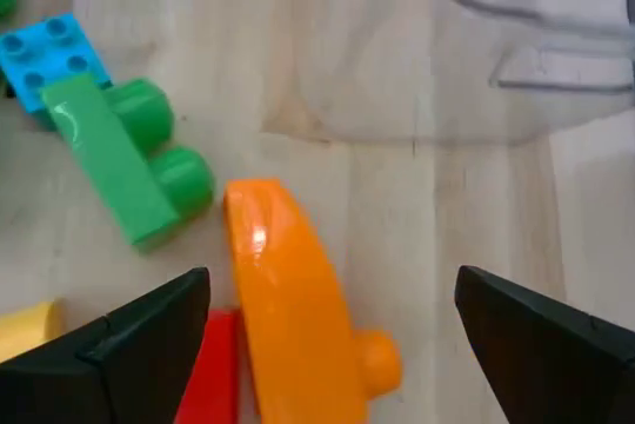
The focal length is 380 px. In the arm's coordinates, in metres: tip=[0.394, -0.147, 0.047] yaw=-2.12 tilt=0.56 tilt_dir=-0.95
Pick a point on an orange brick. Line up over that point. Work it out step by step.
Orange brick: pixel (293, 309)
Spot straight below the gripper: (313, 282)
Gap right in the image ≈ -0.007 m
Gap up in the image ≈ -0.009 m
Image right, in the arm's axes = (cos(yaw), sin(yaw)) = (cos(-2.12), sin(-2.12)) = (-0.522, -0.853)
Image up, in the arm's axes = (-sin(yaw), cos(yaw)) = (0.853, -0.522)
Move = gap right × image right + gap up × image up = -0.007 × (-0.522, -0.853) + (-0.009) × (0.853, -0.522) = (-0.004, 0.011) m
New position = tip + move = (0.394, -0.147) + (-0.004, 0.011) = (0.390, -0.136) m
Length of the move = √((-0.004)² + 0.011²) = 0.012 m
Already lined up (within 0.02 m)? 0.012 < 0.02, so yes
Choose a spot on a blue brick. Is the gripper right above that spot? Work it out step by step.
Blue brick: pixel (44, 53)
Spot straight below the gripper: (313, 282)
Gap right in the image ≈ -0.099 m
Gap up in the image ≈ 0.083 m
Image right, in the arm's axes = (cos(yaw), sin(yaw)) = (cos(-2.12), sin(-2.12)) = (-0.522, -0.853)
Image up, in the arm's axes = (-sin(yaw), cos(yaw)) = (0.853, -0.522)
Move = gap right × image right + gap up × image up = -0.099 × (-0.522, -0.853) + 0.083 × (0.853, -0.522) = (0.122, 0.041) m
New position = tip + move = (0.394, -0.147) + (0.122, 0.041) = (0.516, -0.106) m
Length of the move = √(0.122² + 0.041²) = 0.129 m
Lined up (within 0.02 m)? 0.129 ≥ 0.02, so no
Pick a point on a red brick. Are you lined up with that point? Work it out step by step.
Red brick: pixel (208, 368)
Spot straight below the gripper: (313, 282)
Gap right in the image ≈ -0.035 m
Gap up in the image ≈ -0.029 m
Image right, in the arm's axes = (cos(yaw), sin(yaw)) = (cos(-2.12), sin(-2.12)) = (-0.522, -0.853)
Image up, in the arm's axes = (-sin(yaw), cos(yaw)) = (0.853, -0.522)
Move = gap right × image right + gap up × image up = -0.035 × (-0.522, -0.853) + (-0.029) × (0.853, -0.522) = (-0.006, 0.045) m
New position = tip + move = (0.394, -0.147) + (-0.006, 0.045) = (0.388, -0.102) m
Length of the move = √((-0.006)² + 0.045²) = 0.045 m
Lined up (within 0.02 m)? 0.045 ≥ 0.02, so no
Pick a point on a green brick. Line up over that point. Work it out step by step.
Green brick: pixel (134, 159)
Spot straight below the gripper: (313, 282)
Gap right in the image ≈ -0.063 m
Gap up in the image ≈ 0.041 m
Image right, in the arm's axes = (cos(yaw), sin(yaw)) = (cos(-2.12), sin(-2.12)) = (-0.522, -0.853)
Image up, in the arm's axes = (-sin(yaw), cos(yaw)) = (0.853, -0.522)
Move = gap right × image right + gap up × image up = -0.063 × (-0.522, -0.853) + 0.041 × (0.853, -0.522) = (0.068, 0.032) m
New position = tip + move = (0.394, -0.147) + (0.068, 0.032) = (0.462, -0.115) m
Length of the move = √(0.068² + 0.032²) = 0.075 m
Already lined up (within 0.02 m)? 0.075 ≥ 0.02, so no
